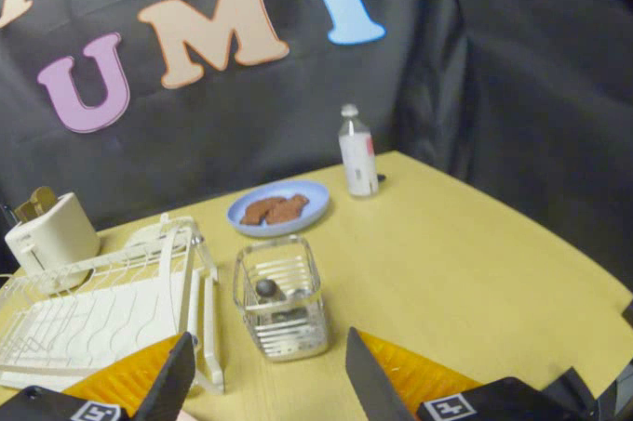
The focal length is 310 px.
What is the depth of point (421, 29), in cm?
63.5
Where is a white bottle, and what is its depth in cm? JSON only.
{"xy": [354, 133], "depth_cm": 50.2}
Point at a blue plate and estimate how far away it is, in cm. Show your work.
Pixel: (284, 189)
Endpoints: (231, 224), (328, 192)
Span in pixels = sqrt((328 - 231)**2 + (224 - 192)**2) = 102 px
Actual span ~ 20.2 cm
Distance from the camera = focal length * actual span / span in pixels = 310 * 20.2 / 102 = 61.4 cm
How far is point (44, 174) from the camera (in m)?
0.732
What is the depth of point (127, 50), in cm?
62.5
